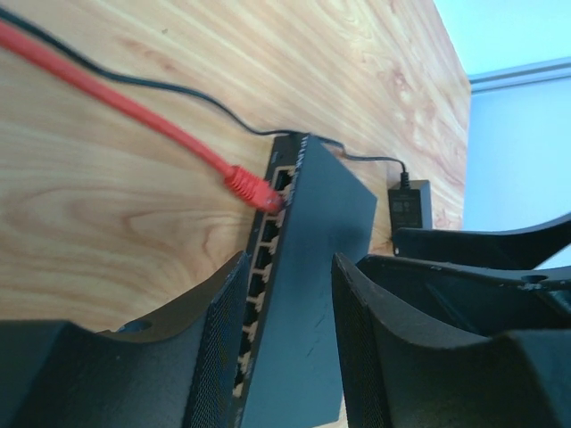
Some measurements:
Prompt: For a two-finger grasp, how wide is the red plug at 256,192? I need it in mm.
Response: 14

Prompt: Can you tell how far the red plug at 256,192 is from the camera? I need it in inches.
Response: 6.7

